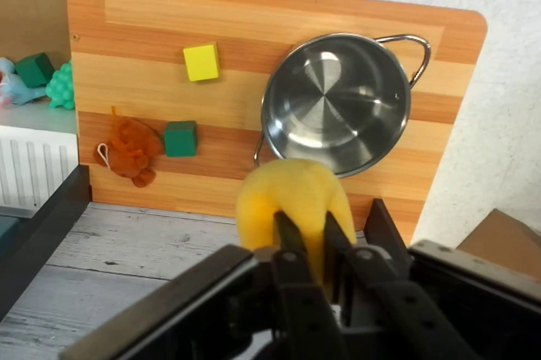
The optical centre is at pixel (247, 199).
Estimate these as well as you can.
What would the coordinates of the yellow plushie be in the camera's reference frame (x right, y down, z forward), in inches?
(0.8, -0.2, 6.6)
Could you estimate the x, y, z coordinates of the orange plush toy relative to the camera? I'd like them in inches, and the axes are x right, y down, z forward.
(-4.8, -1.7, 16.3)
